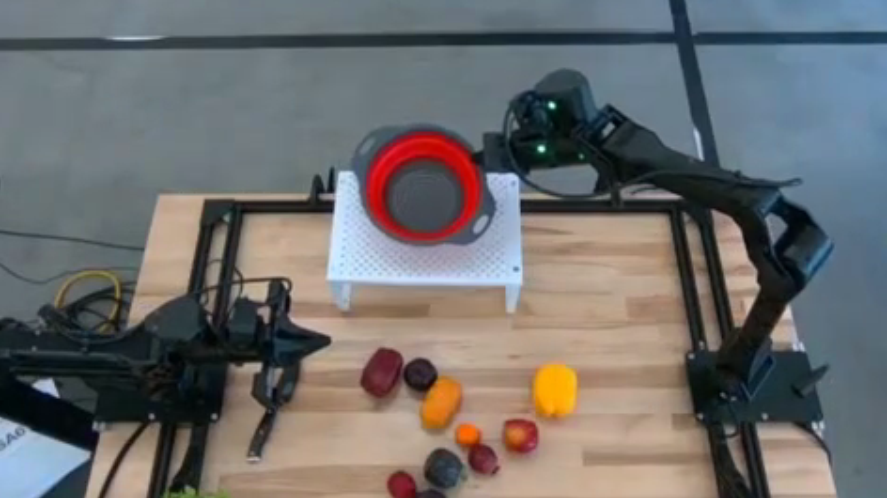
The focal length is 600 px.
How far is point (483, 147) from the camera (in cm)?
84.3
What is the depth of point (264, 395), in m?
0.80
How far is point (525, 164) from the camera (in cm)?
88.8
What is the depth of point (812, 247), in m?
0.69
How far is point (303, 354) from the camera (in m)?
0.87
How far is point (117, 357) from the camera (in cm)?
83.6
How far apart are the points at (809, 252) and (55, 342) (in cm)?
96.2
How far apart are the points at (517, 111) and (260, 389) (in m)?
0.53
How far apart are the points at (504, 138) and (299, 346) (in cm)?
41.3
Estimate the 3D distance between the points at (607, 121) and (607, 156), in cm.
6.2
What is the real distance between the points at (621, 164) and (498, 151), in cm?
16.7
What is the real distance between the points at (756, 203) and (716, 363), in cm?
33.7
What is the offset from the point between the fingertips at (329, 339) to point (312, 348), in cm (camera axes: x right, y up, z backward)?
-2.4, -1.3, 0.3
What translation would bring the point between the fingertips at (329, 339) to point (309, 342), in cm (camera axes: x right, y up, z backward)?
-2.7, -0.4, 1.1
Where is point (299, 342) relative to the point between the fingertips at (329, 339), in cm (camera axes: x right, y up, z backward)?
-4.0, -0.4, 1.3
